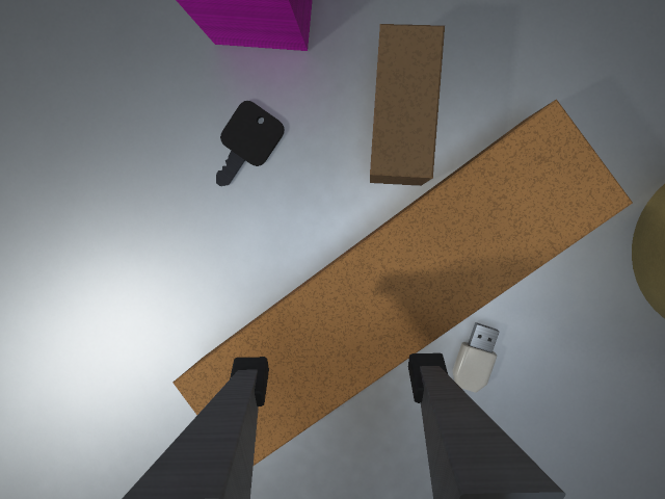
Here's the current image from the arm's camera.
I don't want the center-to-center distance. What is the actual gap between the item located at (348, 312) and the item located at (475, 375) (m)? 0.016 metres
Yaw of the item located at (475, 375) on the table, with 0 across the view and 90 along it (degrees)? 73 deg
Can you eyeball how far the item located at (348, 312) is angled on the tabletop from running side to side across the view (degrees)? 37 deg
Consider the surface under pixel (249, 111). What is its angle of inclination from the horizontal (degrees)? 0 deg
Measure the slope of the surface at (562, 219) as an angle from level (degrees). 0 deg
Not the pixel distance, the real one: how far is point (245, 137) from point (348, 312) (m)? 0.108 metres
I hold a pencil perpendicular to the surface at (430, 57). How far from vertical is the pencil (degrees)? 0 deg
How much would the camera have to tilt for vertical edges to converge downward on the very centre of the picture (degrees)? 6 deg
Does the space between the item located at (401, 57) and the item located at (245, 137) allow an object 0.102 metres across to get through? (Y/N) N
